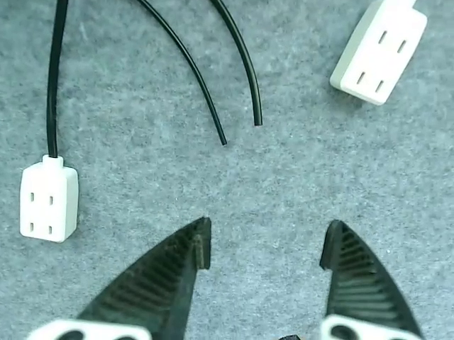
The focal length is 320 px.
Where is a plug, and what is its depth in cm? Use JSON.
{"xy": [384, 42], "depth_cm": 16.6}
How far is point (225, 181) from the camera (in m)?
0.218
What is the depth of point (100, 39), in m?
0.185
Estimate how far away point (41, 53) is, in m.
0.189
